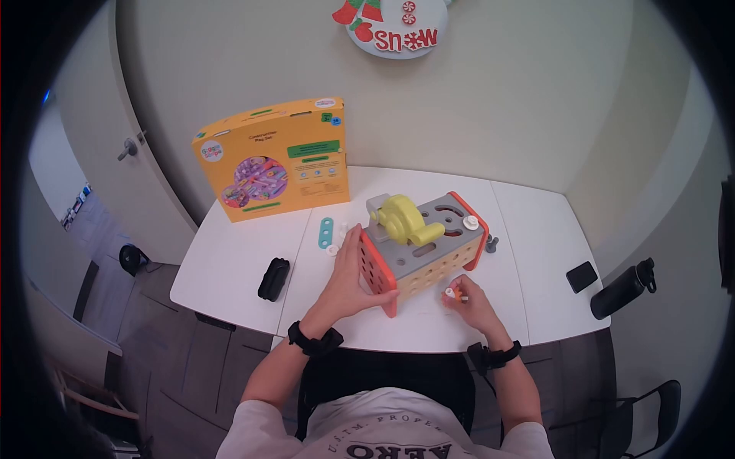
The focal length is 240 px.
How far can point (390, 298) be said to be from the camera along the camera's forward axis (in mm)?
389

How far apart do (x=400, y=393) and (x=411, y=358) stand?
99 millimetres

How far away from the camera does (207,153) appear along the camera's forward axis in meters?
0.46

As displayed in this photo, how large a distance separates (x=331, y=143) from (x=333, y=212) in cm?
21.8

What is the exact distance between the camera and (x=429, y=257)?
42.4 cm

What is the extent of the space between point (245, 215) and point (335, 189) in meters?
0.30

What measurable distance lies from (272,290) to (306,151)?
0.35 metres

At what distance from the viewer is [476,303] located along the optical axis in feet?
1.37

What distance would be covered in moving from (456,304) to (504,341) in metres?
0.13

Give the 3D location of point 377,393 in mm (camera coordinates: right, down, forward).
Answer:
(-3, 363, 448)

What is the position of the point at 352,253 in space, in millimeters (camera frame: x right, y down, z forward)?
(-45, 33, 408)

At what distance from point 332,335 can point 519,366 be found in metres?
0.36

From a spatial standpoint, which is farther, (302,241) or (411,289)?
(302,241)

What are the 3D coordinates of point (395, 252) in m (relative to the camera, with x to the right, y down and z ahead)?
(0.029, 0.032, 0.419)

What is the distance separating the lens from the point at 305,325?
36.3cm

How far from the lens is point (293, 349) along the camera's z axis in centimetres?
33.5

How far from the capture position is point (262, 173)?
1.832 ft

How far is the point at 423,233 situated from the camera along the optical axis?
272 mm

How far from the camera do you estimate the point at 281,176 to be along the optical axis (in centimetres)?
58.0
